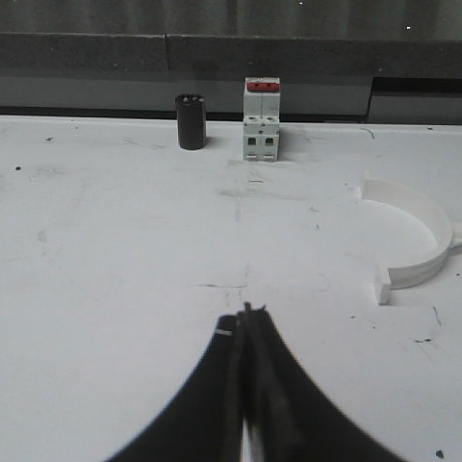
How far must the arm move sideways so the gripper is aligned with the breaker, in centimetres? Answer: 1.8 cm to the right
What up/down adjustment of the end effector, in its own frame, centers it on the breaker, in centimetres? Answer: 1.7 cm up
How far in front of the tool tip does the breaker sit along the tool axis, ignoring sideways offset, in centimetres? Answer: 38.2 cm
